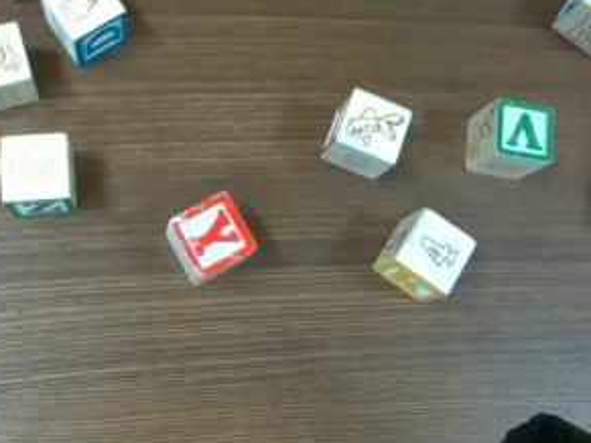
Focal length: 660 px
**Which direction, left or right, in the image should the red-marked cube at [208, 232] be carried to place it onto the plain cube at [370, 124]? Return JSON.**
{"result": "right"}

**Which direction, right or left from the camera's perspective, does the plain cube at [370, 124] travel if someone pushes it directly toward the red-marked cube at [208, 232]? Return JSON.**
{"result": "left"}

